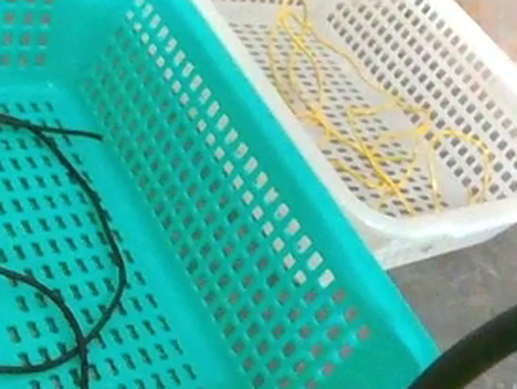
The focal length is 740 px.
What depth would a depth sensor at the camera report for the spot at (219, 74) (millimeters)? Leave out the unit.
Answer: 401
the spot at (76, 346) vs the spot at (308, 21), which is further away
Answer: spot at (308, 21)
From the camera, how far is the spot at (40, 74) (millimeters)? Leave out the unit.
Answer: 485
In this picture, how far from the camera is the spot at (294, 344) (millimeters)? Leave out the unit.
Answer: 361
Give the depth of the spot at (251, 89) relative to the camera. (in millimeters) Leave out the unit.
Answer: 397
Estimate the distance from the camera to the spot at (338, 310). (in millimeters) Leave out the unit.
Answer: 342
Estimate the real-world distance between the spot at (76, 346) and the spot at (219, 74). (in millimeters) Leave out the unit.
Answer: 154
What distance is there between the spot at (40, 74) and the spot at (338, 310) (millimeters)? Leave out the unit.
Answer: 258
